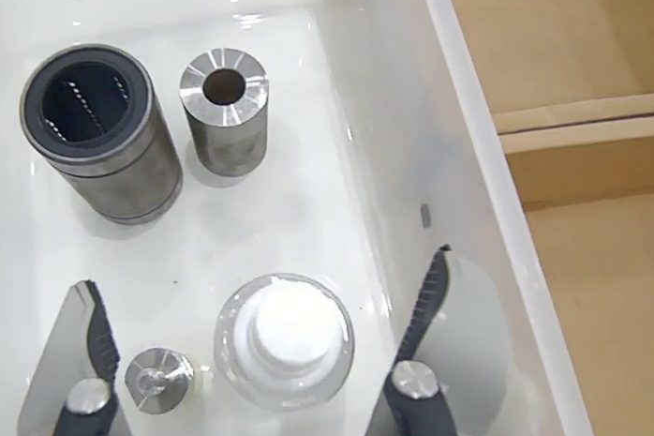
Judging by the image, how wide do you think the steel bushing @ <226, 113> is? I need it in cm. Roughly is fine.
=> 3cm.
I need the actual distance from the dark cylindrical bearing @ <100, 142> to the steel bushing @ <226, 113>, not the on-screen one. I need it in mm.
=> 53mm.
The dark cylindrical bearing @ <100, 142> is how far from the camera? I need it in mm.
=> 164mm.
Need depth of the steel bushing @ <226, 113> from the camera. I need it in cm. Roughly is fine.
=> 19cm.
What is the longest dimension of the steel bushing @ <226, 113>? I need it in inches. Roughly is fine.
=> 2in.
